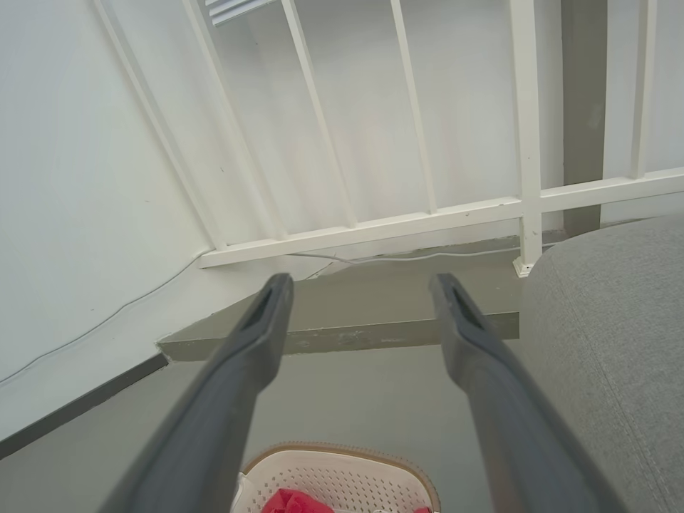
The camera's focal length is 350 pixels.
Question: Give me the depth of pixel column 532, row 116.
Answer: 650 millimetres

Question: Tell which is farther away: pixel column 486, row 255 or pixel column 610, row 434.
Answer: pixel column 486, row 255

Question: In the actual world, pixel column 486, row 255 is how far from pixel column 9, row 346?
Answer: 1205 millimetres

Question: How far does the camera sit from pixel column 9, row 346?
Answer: 820 millimetres

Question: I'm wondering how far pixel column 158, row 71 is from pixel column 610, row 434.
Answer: 1025 millimetres

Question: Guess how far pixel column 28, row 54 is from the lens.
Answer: 691 millimetres

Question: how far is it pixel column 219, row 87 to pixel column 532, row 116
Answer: 635 millimetres

